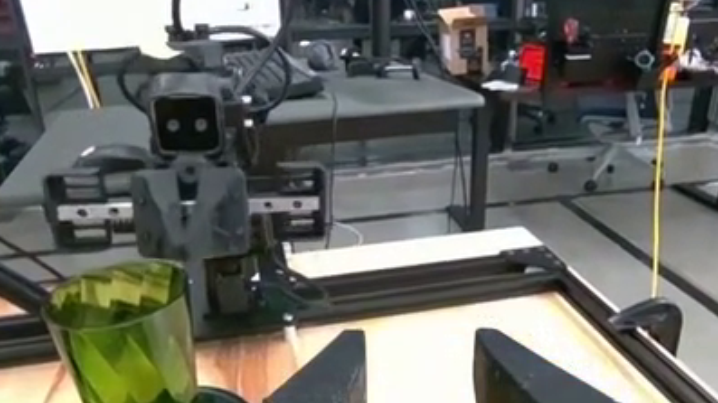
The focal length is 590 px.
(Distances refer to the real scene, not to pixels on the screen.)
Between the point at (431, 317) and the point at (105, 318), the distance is 13.5 in.
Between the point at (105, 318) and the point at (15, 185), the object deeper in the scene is the point at (15, 185).
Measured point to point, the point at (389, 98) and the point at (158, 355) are 29.3 in apart.
